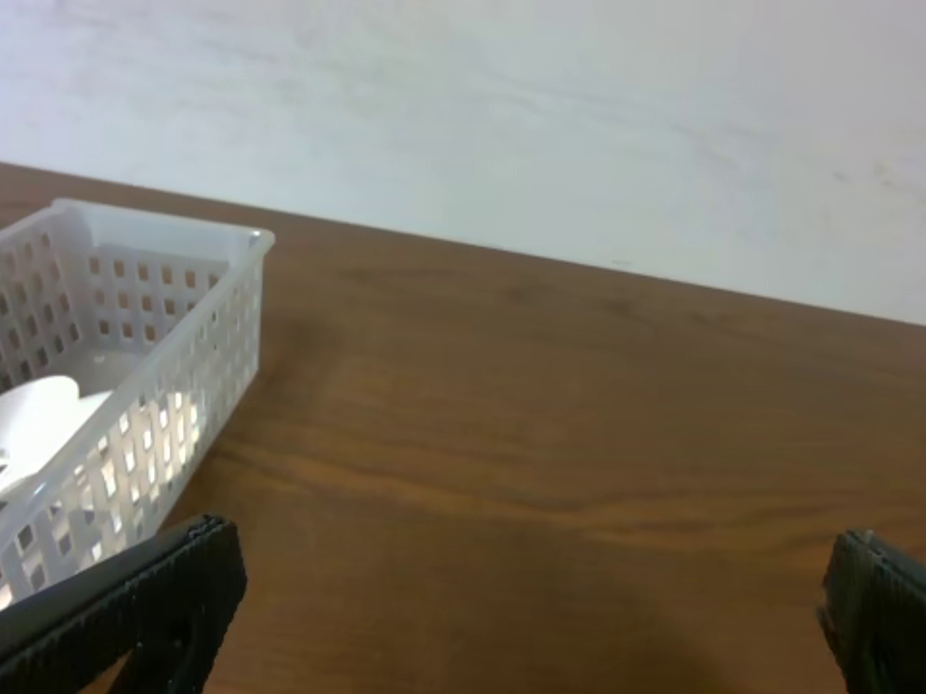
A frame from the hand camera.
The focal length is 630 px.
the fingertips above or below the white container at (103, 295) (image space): below
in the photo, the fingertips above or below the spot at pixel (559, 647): above
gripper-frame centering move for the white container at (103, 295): left: 10.0 in and down: 2.2 in
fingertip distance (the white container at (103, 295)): 14.9 in
